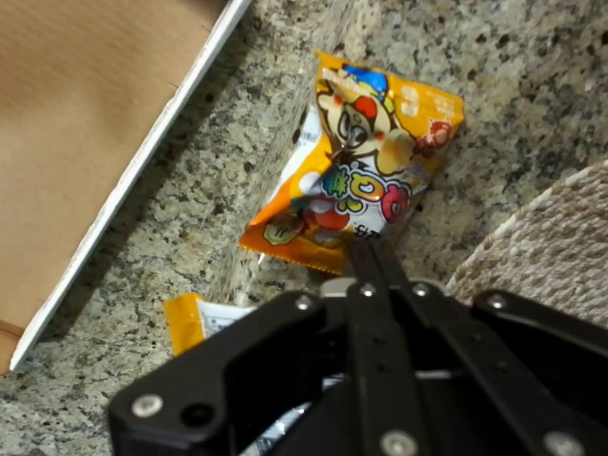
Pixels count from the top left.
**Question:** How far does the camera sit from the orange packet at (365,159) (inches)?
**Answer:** 9.1

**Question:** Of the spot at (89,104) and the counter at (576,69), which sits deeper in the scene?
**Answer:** spot at (89,104)

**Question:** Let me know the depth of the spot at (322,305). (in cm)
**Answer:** 12.5

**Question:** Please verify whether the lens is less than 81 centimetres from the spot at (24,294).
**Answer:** yes

